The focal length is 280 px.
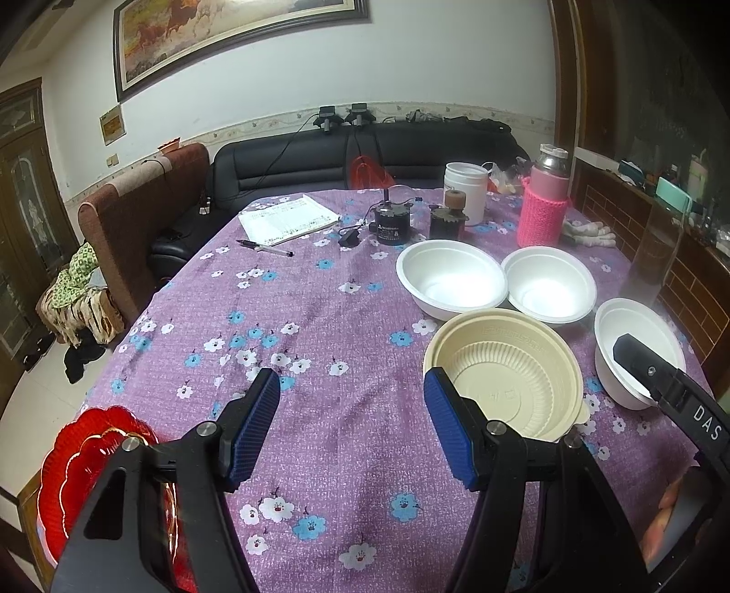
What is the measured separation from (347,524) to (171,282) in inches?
17.43

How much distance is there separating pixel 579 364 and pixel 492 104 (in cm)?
169.9

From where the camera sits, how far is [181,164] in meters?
1.269

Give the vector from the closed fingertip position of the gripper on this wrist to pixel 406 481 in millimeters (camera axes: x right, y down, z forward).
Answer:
(42, 102, 46)

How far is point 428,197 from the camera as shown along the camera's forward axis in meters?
0.595

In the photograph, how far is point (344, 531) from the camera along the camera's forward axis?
14.6 centimetres

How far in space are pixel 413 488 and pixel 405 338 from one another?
15.6 centimetres

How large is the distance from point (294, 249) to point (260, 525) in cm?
40.2

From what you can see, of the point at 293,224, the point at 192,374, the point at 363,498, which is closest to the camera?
the point at 363,498

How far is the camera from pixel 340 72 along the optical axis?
121.8 cm

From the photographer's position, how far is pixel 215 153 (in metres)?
1.546

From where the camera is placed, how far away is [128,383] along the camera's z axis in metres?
0.249

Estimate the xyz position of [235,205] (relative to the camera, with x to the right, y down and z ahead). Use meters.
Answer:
(-0.635, -0.515, 1.404)

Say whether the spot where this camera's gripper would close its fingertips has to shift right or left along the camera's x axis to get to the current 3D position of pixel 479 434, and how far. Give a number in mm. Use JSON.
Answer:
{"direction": "right", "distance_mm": 39}

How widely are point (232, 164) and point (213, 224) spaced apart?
374 millimetres

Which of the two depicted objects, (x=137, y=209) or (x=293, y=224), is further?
(x=137, y=209)

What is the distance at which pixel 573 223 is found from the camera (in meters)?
0.464

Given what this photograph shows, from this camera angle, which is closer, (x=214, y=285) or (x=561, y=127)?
(x=214, y=285)

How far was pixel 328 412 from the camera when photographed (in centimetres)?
23.0

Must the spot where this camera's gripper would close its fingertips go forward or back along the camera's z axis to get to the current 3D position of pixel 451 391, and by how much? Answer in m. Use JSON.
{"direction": "back", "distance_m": 0.034}

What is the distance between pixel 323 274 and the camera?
39.5 centimetres

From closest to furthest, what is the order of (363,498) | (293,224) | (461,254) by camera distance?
(363,498)
(461,254)
(293,224)

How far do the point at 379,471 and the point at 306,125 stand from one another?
5.587 feet

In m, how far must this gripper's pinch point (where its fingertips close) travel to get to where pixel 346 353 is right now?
0.152

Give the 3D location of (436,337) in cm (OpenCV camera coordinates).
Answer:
(7.1, 3.2, 22.6)

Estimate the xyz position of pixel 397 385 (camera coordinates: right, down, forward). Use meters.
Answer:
(0.043, 0.078, 0.246)

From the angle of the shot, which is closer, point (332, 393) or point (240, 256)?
point (332, 393)
